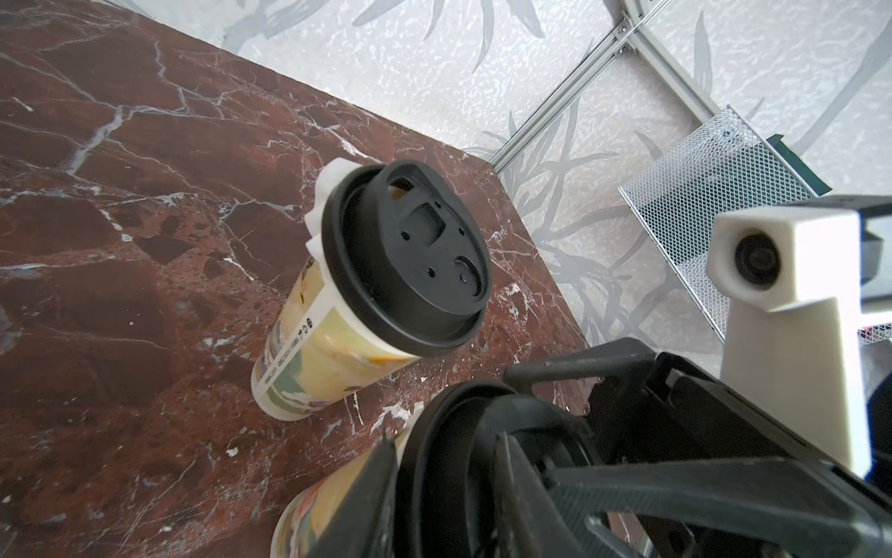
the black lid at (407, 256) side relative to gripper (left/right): left
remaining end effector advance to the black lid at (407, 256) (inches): 2
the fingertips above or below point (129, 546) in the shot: above
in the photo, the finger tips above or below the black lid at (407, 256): below
